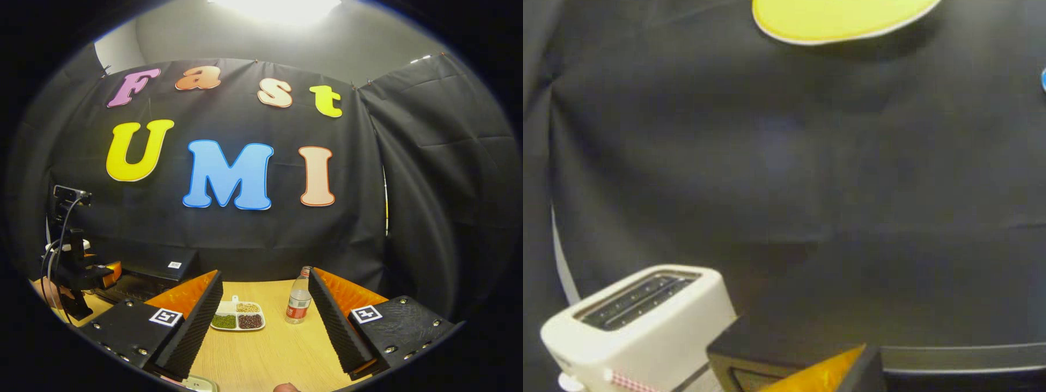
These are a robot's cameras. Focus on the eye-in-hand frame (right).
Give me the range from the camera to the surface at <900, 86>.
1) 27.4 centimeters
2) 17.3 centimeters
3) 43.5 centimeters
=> 3
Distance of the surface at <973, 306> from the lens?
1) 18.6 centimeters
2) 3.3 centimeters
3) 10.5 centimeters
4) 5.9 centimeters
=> 1
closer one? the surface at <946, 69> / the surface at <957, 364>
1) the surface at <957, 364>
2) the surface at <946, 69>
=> 1
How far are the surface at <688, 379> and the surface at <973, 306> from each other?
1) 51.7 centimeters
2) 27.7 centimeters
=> 2
